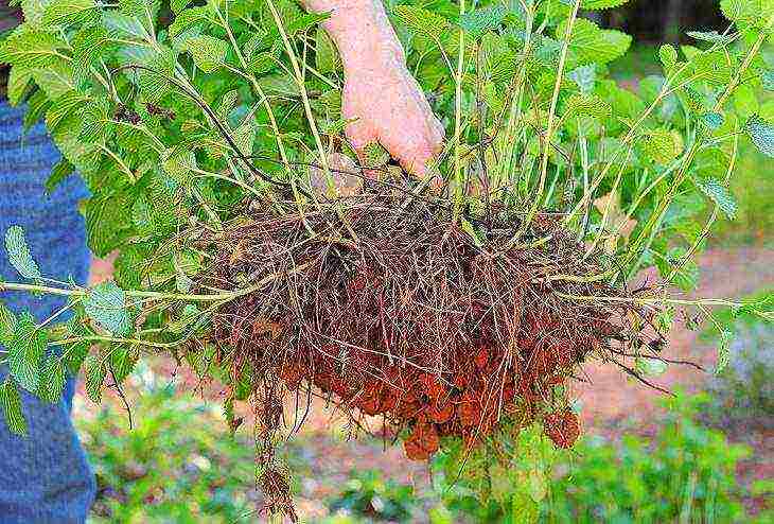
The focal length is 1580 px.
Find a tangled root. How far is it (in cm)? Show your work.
Position in the image: (419, 316)
Opposite edges: (203, 284), (645, 342)
Size in the image = sqrt((645 - 203)^2 + (342 - 284)^2) = 446 px
Actual size ≈ 34.3 cm
Depth = focal length * actual size / size in the image = 1580 * 34.3 / 446 = 121.5 cm
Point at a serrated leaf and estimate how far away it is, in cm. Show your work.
Position in the image: (27, 352)
Opposite edges: (25, 388), (28, 313)
Size in the image = sqrt((28 - 25)^2 + (388 - 313)^2) = 75 px
Actual size ≈ 5.8 cm
Depth = focal length * actual size / size in the image = 1580 * 5.8 / 75 = 122.2 cm
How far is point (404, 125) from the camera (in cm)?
124.4
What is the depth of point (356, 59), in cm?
125.7
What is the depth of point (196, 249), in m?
1.254
